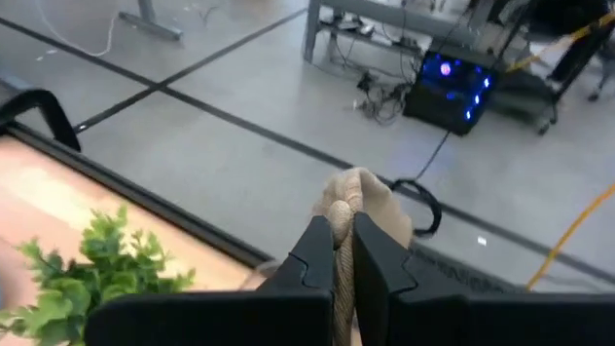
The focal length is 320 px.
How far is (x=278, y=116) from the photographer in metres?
2.121

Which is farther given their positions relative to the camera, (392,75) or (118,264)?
(392,75)

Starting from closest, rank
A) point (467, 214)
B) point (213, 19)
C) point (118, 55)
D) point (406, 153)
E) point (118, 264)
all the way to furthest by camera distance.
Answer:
point (118, 264) < point (467, 214) < point (406, 153) < point (118, 55) < point (213, 19)

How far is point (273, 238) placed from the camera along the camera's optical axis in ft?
4.684

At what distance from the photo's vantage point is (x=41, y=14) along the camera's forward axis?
8.940ft

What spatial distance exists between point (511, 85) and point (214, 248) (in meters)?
2.711

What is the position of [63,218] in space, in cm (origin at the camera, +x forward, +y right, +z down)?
(40.4, -31.7, 5.9)

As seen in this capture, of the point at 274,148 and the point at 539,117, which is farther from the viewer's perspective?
the point at 539,117

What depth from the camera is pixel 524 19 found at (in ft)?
6.797

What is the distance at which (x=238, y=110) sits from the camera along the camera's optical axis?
211.0cm

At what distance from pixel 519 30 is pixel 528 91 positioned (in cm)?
47.7

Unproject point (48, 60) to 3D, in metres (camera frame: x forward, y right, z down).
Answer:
(2.256, -1.880, -0.812)

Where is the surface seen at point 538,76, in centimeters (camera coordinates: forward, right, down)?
(239.2, 177.6, -74.1)

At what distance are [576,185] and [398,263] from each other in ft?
8.529

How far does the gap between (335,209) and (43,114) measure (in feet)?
2.072

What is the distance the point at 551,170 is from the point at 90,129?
2.923 m

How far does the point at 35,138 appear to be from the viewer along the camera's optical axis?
479mm

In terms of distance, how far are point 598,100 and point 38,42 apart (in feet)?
16.014

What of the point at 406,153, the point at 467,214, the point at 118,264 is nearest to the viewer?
the point at 118,264

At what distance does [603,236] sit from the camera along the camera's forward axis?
173.1 centimetres

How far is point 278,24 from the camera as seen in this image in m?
3.269

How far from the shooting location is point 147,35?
2.732m

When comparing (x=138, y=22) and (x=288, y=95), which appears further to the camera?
(x=138, y=22)
